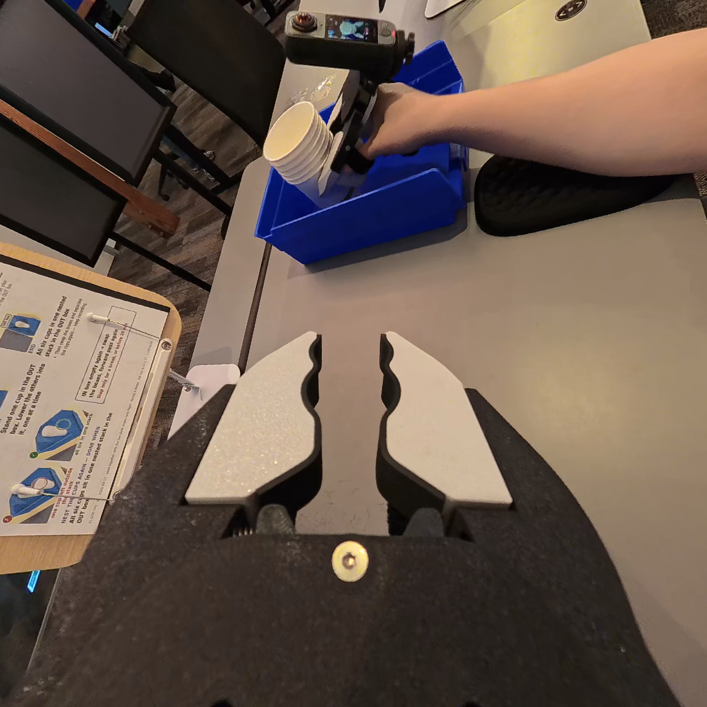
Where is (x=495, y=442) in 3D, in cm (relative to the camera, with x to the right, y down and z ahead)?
(3.7, 2.3, 7.6)

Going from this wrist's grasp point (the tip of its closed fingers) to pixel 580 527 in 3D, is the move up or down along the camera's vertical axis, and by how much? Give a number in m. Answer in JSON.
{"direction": "down", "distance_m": 0.042}

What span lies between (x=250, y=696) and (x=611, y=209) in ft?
1.395

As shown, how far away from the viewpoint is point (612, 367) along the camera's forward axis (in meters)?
0.267

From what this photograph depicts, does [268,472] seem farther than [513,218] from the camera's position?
No

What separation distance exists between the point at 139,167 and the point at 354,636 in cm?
103.0

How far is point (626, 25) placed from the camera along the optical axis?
36.2 cm

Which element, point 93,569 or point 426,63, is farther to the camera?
point 426,63

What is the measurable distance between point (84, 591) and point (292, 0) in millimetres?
4894

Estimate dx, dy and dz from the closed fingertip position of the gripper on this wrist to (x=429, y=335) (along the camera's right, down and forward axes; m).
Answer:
(0.095, -0.014, 0.224)

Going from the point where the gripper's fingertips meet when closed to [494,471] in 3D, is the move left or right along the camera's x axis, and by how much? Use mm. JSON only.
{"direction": "right", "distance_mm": 34}

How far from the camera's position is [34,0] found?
1.913 ft

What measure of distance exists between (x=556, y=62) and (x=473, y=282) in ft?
1.080

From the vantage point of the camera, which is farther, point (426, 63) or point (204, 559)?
point (426, 63)

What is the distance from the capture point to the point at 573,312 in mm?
296

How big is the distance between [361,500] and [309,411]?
30.3 cm

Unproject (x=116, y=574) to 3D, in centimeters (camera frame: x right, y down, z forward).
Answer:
(-4.0, 3.8, 5.0)

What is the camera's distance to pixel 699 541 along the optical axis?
21.1 centimetres

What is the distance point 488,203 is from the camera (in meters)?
0.361

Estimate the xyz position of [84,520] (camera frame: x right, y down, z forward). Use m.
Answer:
(-0.305, 0.190, 0.337)

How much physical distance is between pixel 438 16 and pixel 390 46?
520mm

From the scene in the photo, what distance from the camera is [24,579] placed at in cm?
227.9

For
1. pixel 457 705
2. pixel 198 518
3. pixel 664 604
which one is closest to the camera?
pixel 457 705

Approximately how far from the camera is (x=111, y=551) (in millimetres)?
53

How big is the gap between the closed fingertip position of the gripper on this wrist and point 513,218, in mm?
304

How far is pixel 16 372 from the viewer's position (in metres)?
0.329

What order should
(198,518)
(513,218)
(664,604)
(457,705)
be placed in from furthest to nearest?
(513,218)
(664,604)
(198,518)
(457,705)
